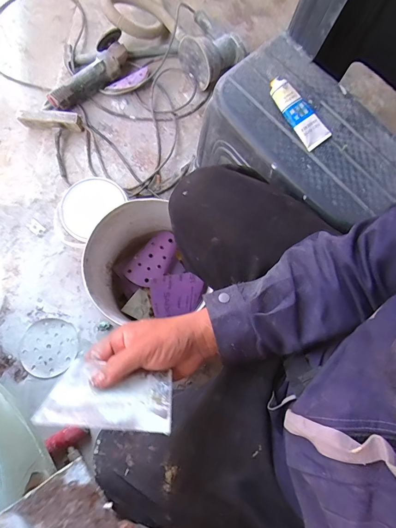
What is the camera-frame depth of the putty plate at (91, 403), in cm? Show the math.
Opposite edges: (31, 417), (171, 427)
Actual size parallel to the image plane ≈ 15.1 cm
Size in the image = sqrt((171 - 31)^2 + (427 - 417)^2) = 140 px
Focal length ≈ 330 px
Depth = focal length * actual size / size in the image = 330 * 15.1 / 140 = 35.6 cm
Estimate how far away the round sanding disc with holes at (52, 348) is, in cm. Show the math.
Opposite edges: (48, 318), (48, 379)
Actual size parallel to the image plane ≈ 15.2 cm
Size in the image = 379 - 318 = 61 px
Depth = focal length * actual size / size in the image = 330 * 15.2 / 61 = 82.2 cm
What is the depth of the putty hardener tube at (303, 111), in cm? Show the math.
Opposite edges: (273, 79), (321, 144)
Actual size parallel to the image plane ≈ 14.6 cm
Size in the image = sqrt((321 - 273)^2 + (144 - 79)^2) = 81 px
Depth = focal length * actual size / size in the image = 330 * 14.6 / 81 = 59.5 cm
